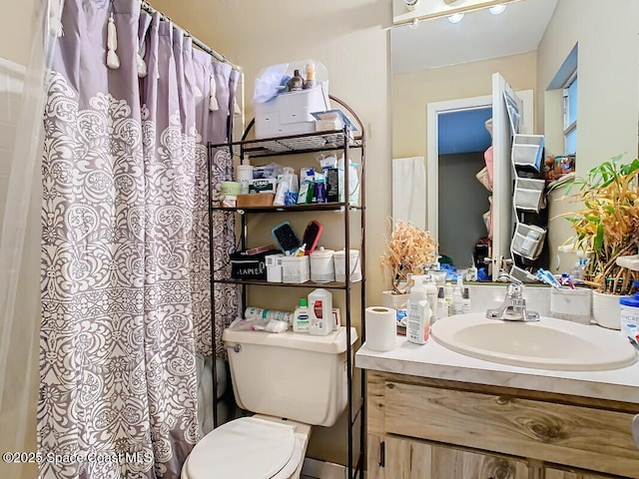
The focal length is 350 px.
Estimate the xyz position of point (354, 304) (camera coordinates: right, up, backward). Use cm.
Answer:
(15, -28, -149)

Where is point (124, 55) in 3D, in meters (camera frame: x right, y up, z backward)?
(-0.60, 0.57, -1.09)

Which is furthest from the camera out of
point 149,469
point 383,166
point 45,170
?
point 383,166

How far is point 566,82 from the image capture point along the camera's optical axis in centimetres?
125

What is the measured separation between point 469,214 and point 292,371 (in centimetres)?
93

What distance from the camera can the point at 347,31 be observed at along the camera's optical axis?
1467 millimetres

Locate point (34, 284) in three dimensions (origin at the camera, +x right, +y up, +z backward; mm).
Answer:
(-759, -121, -936)

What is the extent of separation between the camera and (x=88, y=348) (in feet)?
3.31

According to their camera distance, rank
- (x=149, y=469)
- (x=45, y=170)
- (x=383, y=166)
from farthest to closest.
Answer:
(x=383, y=166)
(x=149, y=469)
(x=45, y=170)

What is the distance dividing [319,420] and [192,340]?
57 cm

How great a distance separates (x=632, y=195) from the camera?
1.09 meters

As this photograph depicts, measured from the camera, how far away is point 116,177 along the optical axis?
3.62 ft

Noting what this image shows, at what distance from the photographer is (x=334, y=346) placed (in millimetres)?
1283

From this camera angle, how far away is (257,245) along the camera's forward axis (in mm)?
1645

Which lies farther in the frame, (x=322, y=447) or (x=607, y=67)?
(x=322, y=447)

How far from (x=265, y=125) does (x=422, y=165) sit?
64 cm

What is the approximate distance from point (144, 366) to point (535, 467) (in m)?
1.13

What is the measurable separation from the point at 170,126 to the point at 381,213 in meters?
0.86

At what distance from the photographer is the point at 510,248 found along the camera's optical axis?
1334mm

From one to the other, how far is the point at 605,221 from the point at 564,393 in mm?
632

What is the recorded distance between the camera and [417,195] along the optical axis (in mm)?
1413

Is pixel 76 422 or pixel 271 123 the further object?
pixel 271 123

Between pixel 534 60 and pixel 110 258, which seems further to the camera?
pixel 534 60
